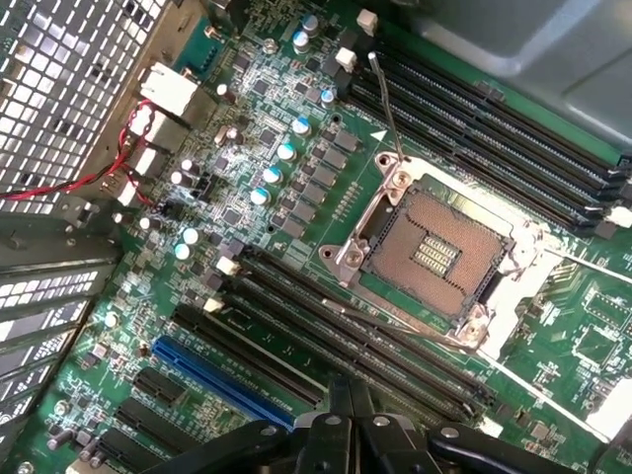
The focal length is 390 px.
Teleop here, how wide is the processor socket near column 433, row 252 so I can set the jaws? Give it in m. 0.059 m
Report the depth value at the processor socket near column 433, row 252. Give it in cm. 19.9 cm
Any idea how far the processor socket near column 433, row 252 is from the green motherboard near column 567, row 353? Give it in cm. 8.5 cm
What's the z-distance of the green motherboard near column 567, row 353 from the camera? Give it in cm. 19.5 cm
